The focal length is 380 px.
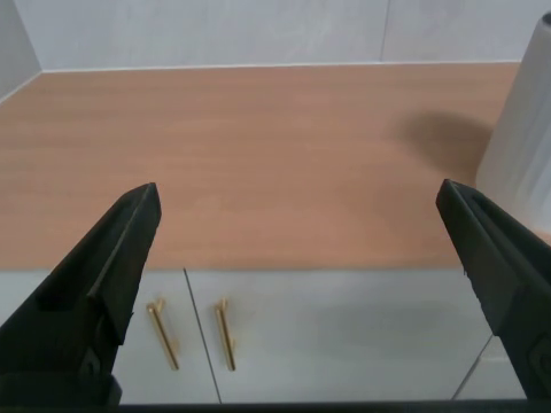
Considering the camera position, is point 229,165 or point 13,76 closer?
point 229,165

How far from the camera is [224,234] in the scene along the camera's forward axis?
421mm

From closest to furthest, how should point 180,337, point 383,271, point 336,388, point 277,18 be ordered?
point 383,271 → point 180,337 → point 336,388 → point 277,18

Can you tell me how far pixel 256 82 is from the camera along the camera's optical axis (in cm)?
81.4

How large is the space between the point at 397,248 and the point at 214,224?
20.7cm

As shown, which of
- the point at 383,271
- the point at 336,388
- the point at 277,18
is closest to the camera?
the point at 383,271

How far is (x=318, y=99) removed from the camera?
729 mm

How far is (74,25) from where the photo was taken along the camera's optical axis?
82.1 cm

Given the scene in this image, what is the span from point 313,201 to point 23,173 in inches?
16.41

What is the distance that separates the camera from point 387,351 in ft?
1.83

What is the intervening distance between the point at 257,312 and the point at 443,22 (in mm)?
768

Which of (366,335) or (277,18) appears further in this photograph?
(277,18)

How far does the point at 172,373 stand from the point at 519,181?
56.3 cm

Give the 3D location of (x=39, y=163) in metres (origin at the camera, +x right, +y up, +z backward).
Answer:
(-0.352, 0.064, -0.550)

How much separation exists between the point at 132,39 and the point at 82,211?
55.2 cm

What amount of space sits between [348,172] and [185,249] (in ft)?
0.82

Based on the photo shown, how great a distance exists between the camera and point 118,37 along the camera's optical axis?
2.749 ft

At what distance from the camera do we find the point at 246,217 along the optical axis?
17.49 inches

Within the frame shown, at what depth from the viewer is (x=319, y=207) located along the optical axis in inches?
17.98

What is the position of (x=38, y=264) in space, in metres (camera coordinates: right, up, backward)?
(-0.253, -0.062, -0.391)

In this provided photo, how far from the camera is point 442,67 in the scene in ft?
2.90

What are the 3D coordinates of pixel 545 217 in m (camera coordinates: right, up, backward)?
(0.301, -0.012, -0.410)
